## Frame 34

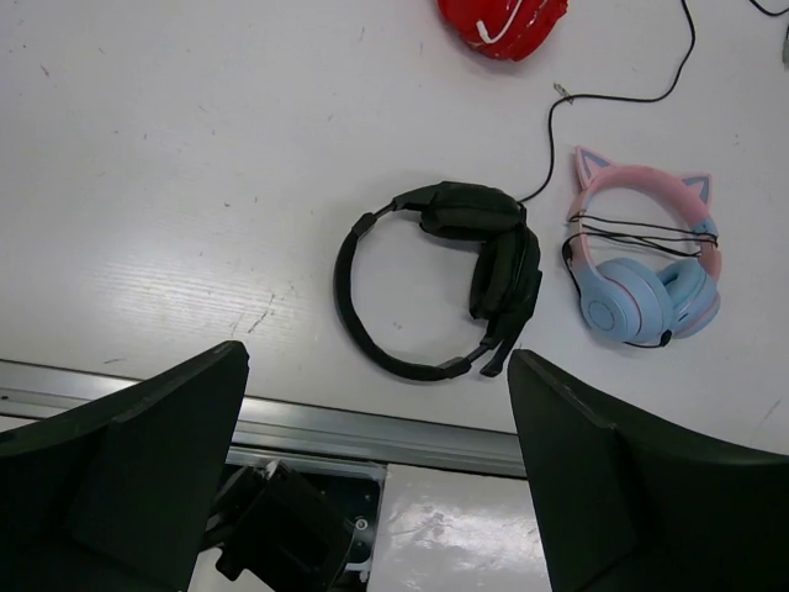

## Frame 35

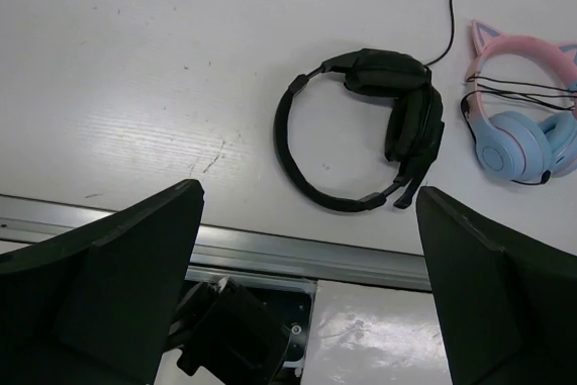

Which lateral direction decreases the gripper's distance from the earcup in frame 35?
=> right
